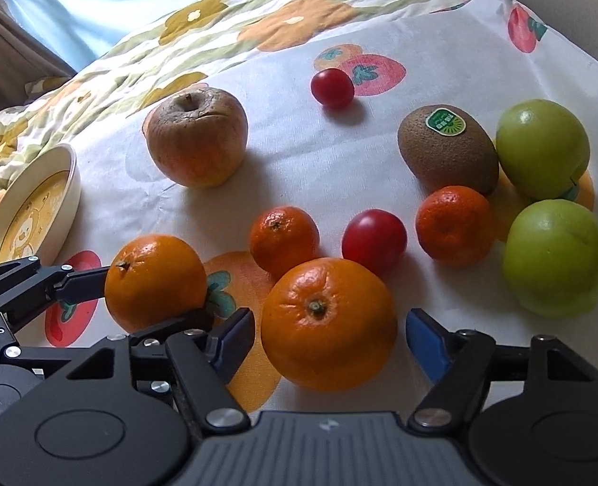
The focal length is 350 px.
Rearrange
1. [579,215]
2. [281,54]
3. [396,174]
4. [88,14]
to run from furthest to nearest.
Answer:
1. [88,14]
2. [281,54]
3. [396,174]
4. [579,215]

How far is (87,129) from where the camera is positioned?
0.824 m

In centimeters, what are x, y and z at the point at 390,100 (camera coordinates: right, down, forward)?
(6.7, -10.5, 24.0)

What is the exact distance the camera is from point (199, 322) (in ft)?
0.577

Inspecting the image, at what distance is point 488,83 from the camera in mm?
222

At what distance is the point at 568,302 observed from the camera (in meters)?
0.110

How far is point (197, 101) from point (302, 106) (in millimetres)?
87

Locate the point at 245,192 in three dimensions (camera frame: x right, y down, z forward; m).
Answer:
(-0.036, -0.034, 0.235)

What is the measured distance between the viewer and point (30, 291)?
0.144 m

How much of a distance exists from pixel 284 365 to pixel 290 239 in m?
0.071

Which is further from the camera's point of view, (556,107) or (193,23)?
(193,23)

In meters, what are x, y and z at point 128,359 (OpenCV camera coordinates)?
(-0.043, 0.029, 0.077)

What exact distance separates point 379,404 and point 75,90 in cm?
130.2

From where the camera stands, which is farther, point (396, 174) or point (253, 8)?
point (253, 8)

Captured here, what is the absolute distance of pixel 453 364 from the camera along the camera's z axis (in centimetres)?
7.5

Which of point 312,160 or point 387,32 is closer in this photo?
point 312,160

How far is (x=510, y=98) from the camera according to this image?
20.9 centimetres

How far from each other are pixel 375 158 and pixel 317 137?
0.158 feet

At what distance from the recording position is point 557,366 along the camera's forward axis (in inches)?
2.70

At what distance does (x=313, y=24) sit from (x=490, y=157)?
0.708 m

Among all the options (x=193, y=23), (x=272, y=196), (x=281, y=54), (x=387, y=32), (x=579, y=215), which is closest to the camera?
(x=579, y=215)

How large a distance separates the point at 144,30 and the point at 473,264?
1.359 m

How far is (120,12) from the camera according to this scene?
119.3 cm
